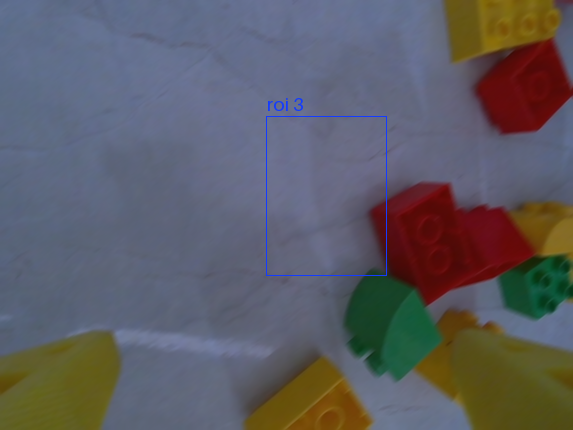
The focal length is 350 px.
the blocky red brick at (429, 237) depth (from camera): 6.2 inches.
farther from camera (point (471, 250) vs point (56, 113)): Point (471, 250).
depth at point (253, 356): 6.3 inches.
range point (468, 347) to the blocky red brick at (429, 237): 3.1 inches.
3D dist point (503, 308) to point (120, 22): 9.7 inches.
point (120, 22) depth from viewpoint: 4.9 inches.
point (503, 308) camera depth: 8.3 inches.
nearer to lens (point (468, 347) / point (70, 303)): Point (468, 347).
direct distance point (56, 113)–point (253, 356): 4.9 inches.
